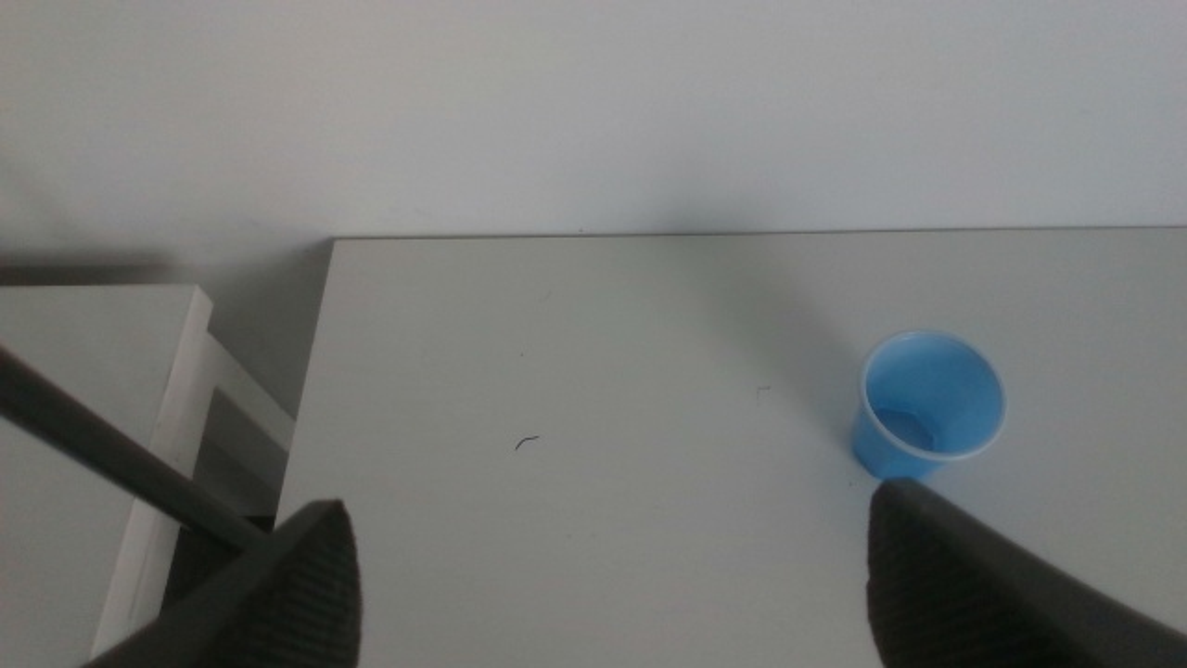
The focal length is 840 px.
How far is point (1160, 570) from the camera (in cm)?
44.3
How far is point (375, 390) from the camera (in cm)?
53.2
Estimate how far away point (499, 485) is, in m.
0.49
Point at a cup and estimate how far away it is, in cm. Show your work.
Location: (933, 396)
Endpoints: (928, 331), (928, 472)
Apparent span = 472 - 331 = 141 px
Real span ≈ 7.3 cm
Depth = focal length · real span / apparent span = 840 · 7.3 / 141 = 43.5 cm
